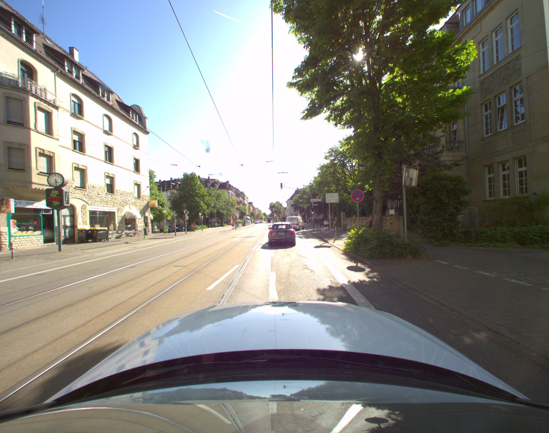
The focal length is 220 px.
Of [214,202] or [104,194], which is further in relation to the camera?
[214,202]

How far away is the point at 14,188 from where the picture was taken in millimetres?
15474

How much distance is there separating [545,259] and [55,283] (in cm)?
1336

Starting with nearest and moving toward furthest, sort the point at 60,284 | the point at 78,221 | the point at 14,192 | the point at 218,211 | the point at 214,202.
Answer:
the point at 60,284 < the point at 14,192 < the point at 78,221 < the point at 214,202 < the point at 218,211

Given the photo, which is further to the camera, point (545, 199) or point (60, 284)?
point (545, 199)

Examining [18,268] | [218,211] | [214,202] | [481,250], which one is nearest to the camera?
[481,250]

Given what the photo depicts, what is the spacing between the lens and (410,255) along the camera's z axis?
7.37 metres

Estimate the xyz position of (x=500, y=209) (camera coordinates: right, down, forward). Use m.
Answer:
(12.24, -0.37, 11.41)

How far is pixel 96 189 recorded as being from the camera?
23.0 meters

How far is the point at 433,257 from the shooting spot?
23.4ft

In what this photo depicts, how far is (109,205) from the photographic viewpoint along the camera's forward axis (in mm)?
24513

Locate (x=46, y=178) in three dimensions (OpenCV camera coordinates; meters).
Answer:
(-17.34, -2.81, 16.86)

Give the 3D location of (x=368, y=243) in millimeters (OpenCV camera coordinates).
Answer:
(3659, 1037, 8301)

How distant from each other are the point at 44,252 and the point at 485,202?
92.8 ft

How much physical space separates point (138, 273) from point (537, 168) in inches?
738

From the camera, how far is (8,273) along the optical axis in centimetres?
835

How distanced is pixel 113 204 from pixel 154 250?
1721 centimetres

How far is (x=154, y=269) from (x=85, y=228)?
61.6 feet

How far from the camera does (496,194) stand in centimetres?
1293

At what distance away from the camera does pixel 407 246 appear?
7660mm

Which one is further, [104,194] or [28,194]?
[104,194]

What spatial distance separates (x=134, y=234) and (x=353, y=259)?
29.8 meters

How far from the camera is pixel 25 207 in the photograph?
18500 millimetres
